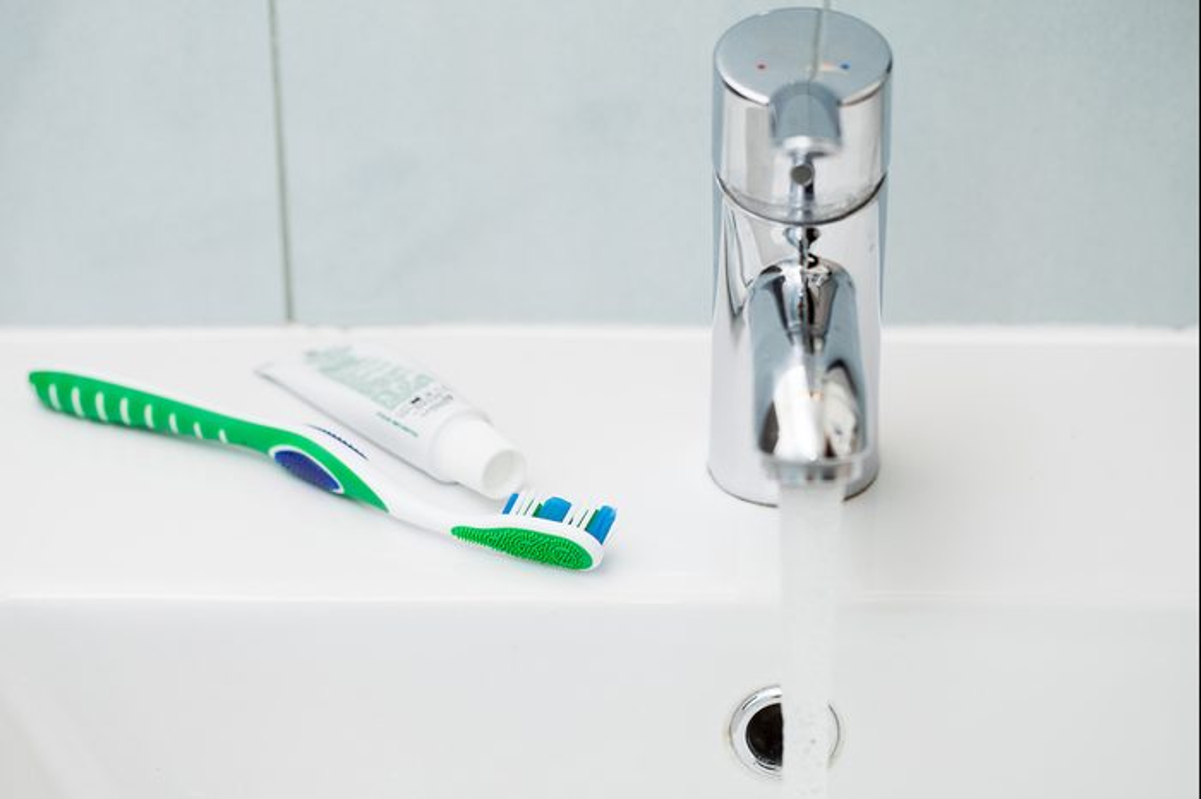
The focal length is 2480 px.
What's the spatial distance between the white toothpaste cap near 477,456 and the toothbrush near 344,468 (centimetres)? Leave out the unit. 4.2
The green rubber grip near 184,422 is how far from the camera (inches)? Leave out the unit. 31.4
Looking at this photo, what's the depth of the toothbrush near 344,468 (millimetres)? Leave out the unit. 764
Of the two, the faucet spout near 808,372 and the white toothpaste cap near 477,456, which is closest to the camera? faucet spout
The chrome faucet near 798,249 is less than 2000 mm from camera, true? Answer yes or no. yes
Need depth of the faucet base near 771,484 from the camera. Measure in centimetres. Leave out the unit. 75.7
